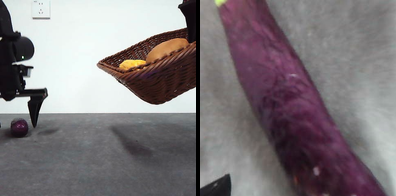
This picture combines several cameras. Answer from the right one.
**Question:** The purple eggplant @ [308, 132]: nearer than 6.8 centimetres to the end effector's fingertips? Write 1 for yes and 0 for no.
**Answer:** 1

